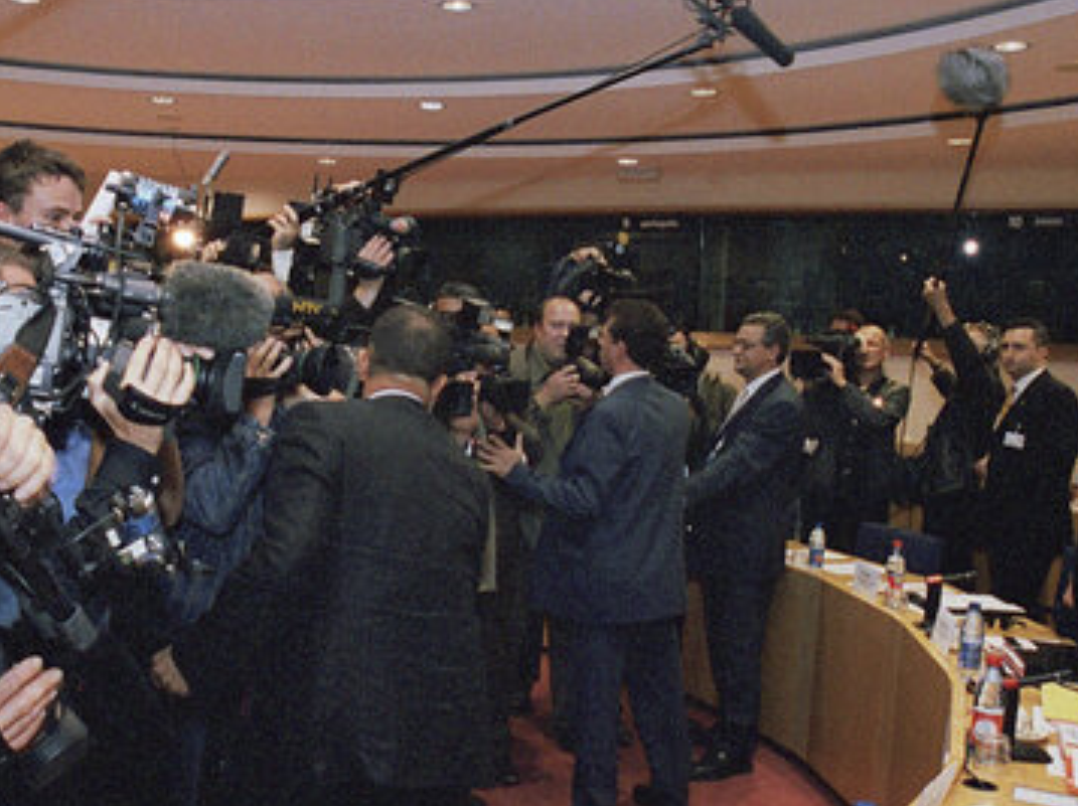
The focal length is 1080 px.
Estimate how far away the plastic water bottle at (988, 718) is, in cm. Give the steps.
Edges: (988, 668), (988, 767)
True size ≈ 23.1 cm
Apparent size = 767 - 668 = 99 px
Depth = focal length · true size / apparent size = 1080 · 23.1 / 99 = 252.0 cm
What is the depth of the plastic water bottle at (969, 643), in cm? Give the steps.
Edges: (972, 603), (969, 675)
True size ≈ 21.8 cm
Apparent size = √((972 - 969)² + (675 - 603)²) = 72 px
Depth = focal length · true size / apparent size = 1080 · 21.8 / 72 = 327.0 cm
